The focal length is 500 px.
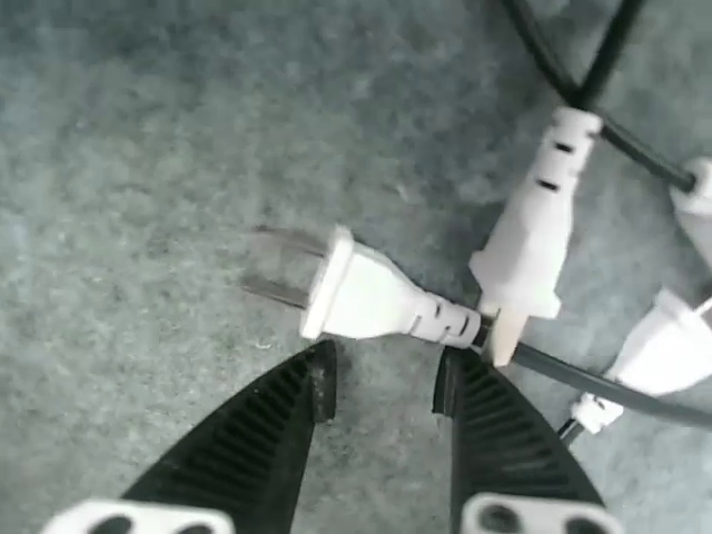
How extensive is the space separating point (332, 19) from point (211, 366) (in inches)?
3.15

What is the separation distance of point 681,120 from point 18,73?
0.431 ft

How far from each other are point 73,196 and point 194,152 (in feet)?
0.08

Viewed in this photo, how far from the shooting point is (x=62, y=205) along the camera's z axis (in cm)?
10.1

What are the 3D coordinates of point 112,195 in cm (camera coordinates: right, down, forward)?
(-5.1, -1.4, 10.1)

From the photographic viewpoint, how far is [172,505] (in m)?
0.07

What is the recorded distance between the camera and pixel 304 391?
107 mm

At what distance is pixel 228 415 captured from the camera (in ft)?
0.31

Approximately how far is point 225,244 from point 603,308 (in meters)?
0.09

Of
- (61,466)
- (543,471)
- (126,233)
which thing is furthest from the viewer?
(61,466)

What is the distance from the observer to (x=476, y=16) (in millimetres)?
95

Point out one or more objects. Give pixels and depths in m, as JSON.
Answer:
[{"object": "plug", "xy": [367, 299], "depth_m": 0.107}, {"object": "prongs", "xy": [283, 293], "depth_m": 0.113}, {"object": "mat", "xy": [134, 134], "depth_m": 0.097}]

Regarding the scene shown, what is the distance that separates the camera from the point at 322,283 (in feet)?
0.34

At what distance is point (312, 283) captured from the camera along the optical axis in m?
0.11

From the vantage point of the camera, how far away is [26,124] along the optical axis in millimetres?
94

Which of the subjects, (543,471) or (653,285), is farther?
(653,285)

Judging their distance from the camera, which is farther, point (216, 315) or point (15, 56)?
point (216, 315)

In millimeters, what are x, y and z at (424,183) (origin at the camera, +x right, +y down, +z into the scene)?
(12, -18, 107)
